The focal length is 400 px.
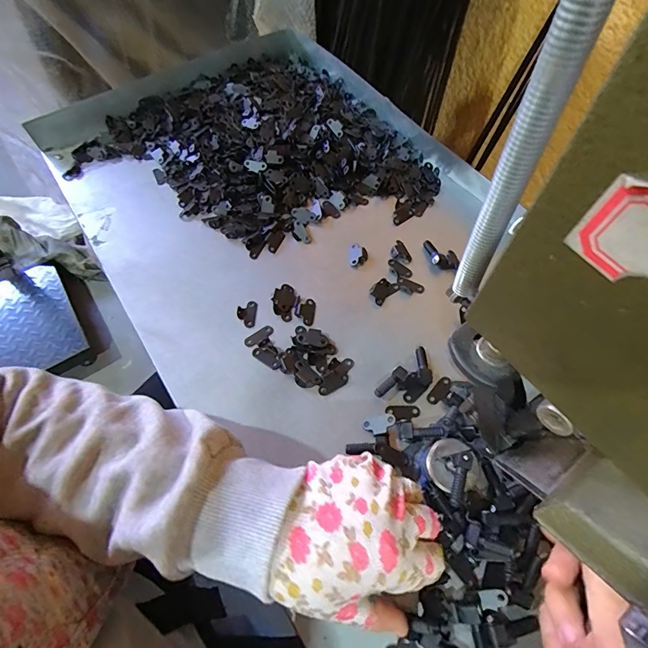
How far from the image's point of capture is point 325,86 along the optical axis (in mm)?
533

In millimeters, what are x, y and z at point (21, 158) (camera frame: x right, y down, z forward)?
(-1327, -725, 1760)

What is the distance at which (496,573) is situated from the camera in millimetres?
282

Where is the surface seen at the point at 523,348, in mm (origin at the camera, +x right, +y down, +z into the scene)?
(53, 6, 104)

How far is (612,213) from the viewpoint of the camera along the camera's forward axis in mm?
67

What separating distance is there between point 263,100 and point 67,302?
3.503ft

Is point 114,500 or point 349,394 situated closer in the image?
point 114,500

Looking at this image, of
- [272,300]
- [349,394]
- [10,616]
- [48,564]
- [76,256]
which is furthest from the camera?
[76,256]

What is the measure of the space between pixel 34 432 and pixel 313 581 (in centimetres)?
18.9

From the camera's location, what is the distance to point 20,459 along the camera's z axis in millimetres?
245

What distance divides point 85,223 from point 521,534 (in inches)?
20.75

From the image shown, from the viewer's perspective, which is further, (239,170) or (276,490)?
(239,170)

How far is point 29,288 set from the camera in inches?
50.57

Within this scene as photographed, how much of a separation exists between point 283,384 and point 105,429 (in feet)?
0.477

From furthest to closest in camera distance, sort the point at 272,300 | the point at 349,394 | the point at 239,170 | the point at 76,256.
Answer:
1. the point at 76,256
2. the point at 239,170
3. the point at 272,300
4. the point at 349,394

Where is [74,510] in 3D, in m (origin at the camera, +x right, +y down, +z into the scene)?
(-0.146, 0.109, 0.238)

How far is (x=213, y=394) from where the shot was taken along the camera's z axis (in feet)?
1.166

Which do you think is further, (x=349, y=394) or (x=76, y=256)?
(x=76, y=256)

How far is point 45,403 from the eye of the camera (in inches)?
10.34

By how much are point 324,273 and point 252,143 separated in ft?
0.680

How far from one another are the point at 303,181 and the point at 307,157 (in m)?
0.036

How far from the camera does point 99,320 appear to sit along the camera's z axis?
1.333 metres

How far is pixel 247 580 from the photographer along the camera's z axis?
0.727 feet
